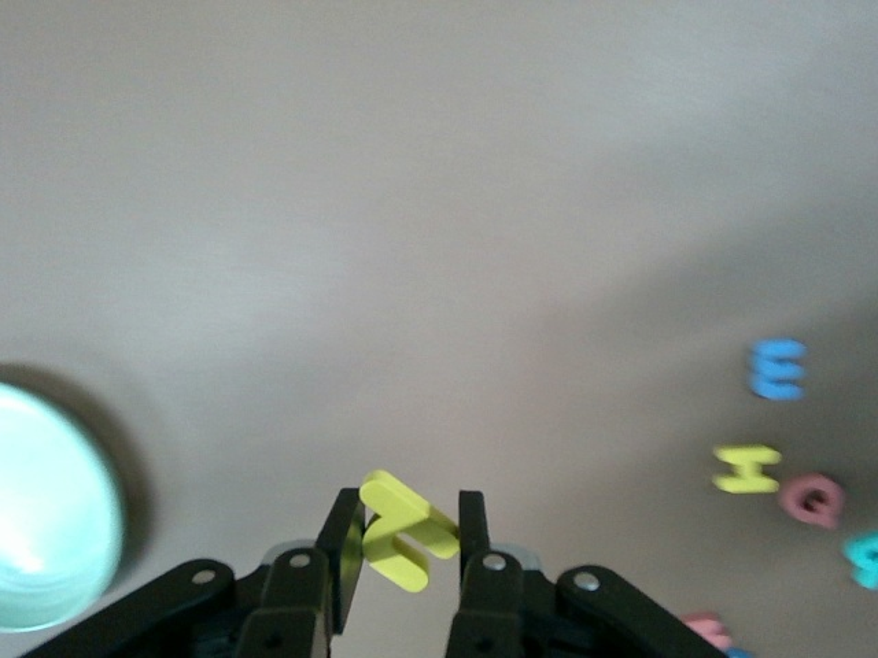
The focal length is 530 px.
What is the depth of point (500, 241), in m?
0.33
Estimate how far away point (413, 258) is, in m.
0.34
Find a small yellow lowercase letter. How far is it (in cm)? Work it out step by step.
Position in the image: (401, 529)
Opposite edges: (373, 566), (423, 499)
Size in the image = √((423 - 373)² + (566 - 499)²) = 84 px
Actual size ≈ 2.4 cm
Depth = focal length × actual size / size in the image = 530 × 2.4 / 84 = 15.1 cm
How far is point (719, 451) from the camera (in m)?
0.35
